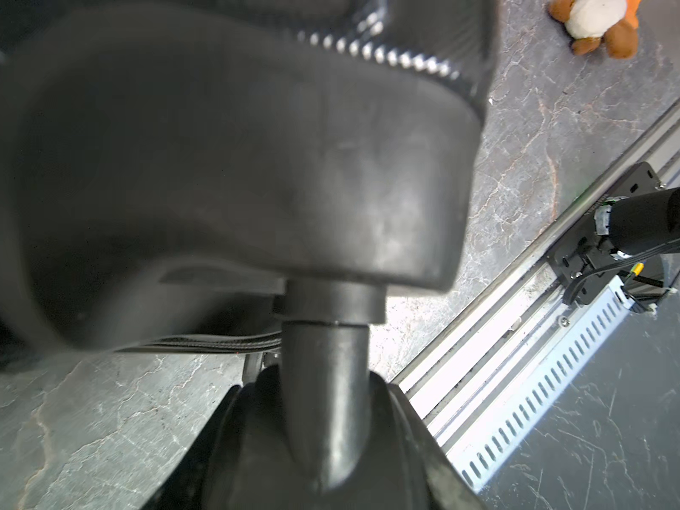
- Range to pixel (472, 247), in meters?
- Around 0.333 meters.
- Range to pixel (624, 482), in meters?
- Around 0.353 meters.
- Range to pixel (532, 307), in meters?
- Around 0.345 meters.
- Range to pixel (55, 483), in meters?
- Around 0.204 meters.
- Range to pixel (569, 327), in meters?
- Around 0.355 meters.
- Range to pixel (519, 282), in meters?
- Around 0.344 meters.
